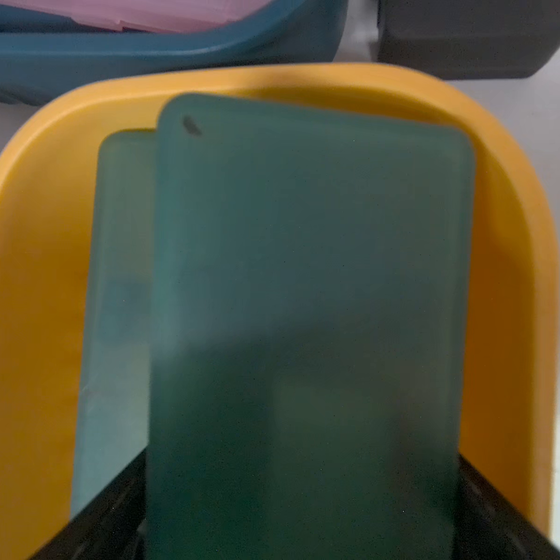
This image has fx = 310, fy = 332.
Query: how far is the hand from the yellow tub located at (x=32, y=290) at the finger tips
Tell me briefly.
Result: 10.0 cm, roughly.
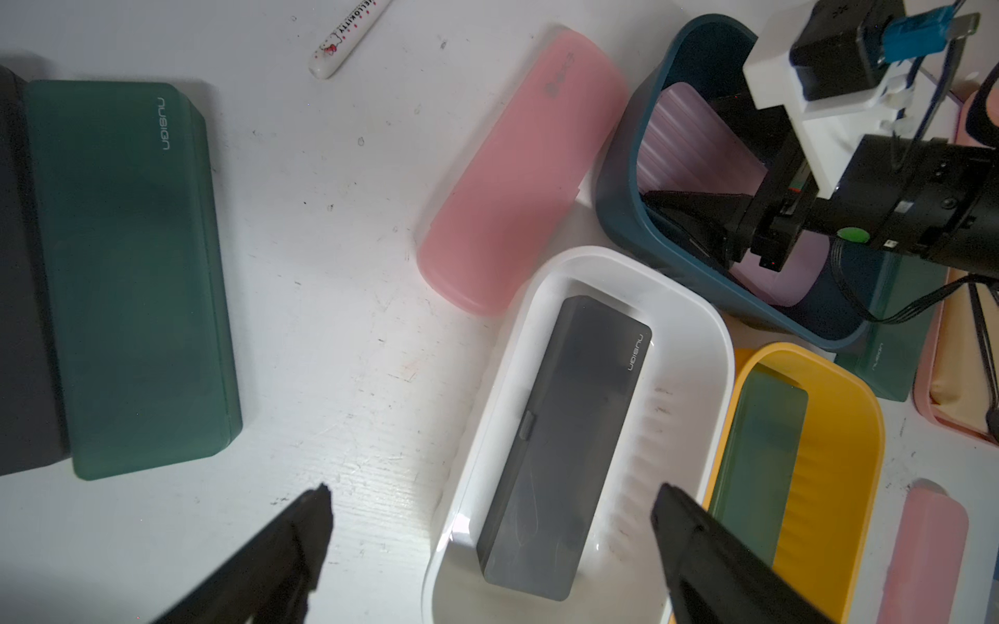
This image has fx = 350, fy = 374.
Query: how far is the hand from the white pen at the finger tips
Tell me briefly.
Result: 27.3 cm, roughly.
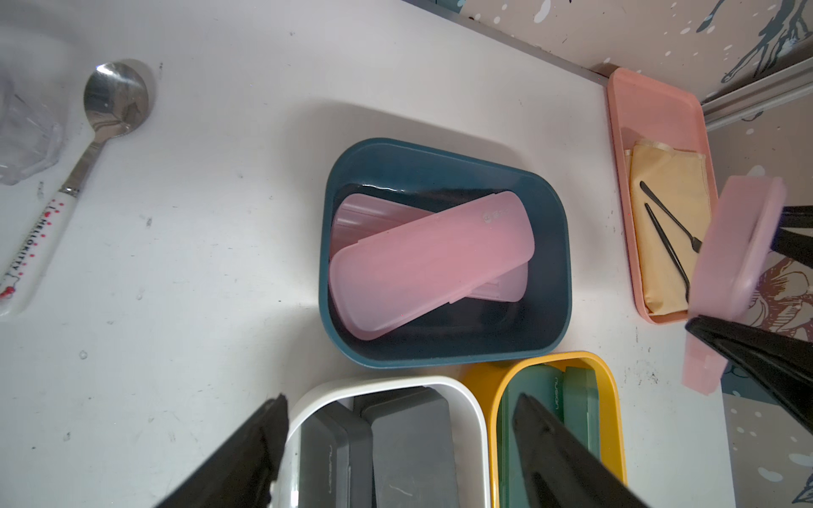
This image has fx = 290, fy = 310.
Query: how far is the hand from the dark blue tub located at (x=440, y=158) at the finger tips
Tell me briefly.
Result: 20.5 cm, roughly.
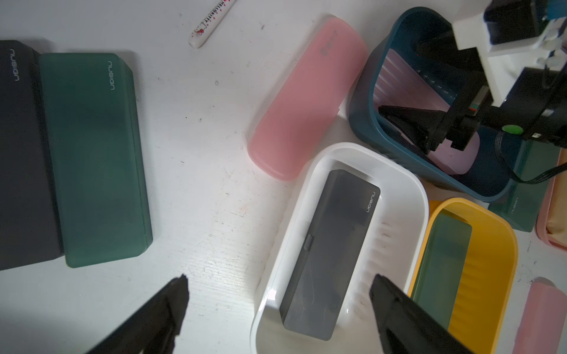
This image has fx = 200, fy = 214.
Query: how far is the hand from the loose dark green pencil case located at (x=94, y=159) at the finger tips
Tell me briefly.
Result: 21.8 cm, roughly.
